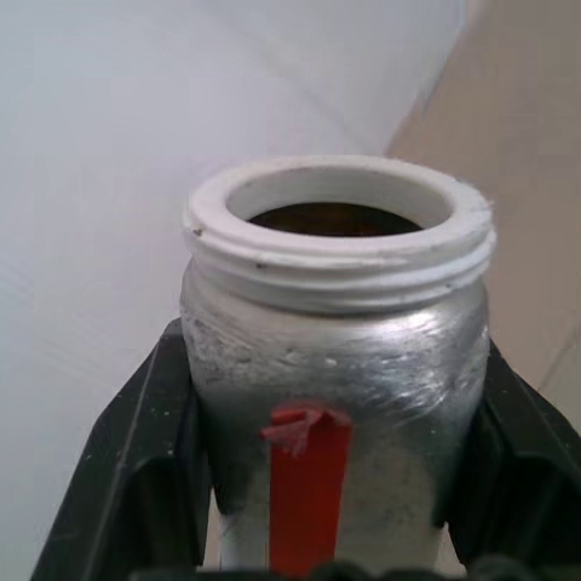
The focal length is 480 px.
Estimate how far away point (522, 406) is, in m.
0.065
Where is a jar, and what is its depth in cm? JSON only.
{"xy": [334, 293], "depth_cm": 5.3}
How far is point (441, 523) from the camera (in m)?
0.072
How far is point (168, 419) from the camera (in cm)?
6.2
